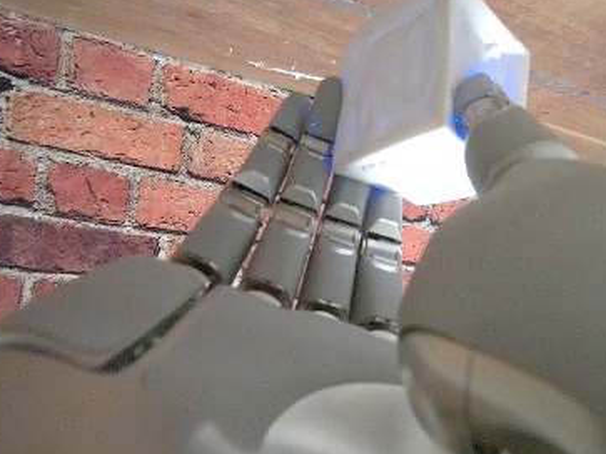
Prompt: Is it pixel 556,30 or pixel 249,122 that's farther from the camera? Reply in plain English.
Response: Of pixel 556,30 and pixel 249,122, the one with the larger depth is pixel 249,122.

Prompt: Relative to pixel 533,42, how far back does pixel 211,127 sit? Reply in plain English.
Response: The depth of pixel 211,127 exceeds that of pixel 533,42 by 0.258 m.

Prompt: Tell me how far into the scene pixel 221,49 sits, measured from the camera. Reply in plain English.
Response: In this image, the depth of pixel 221,49 is roughly 0.426 m.

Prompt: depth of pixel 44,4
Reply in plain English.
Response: Pixel 44,4 lies at roughly 0.413 m from the camera.

